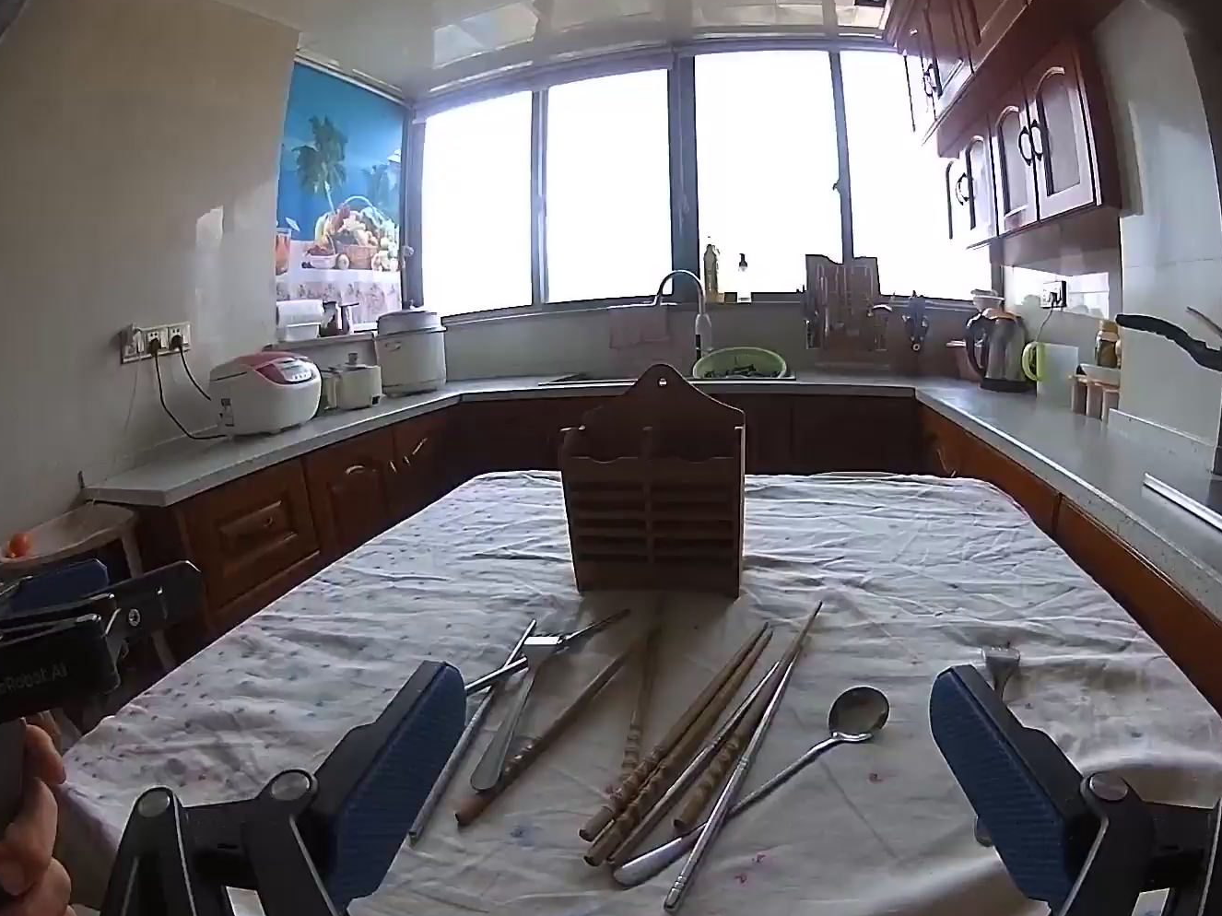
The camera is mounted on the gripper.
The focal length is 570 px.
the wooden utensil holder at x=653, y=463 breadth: 6 inches.
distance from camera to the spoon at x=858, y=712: 12 inches.
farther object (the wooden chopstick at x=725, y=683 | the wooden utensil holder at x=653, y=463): The wooden utensil holder.
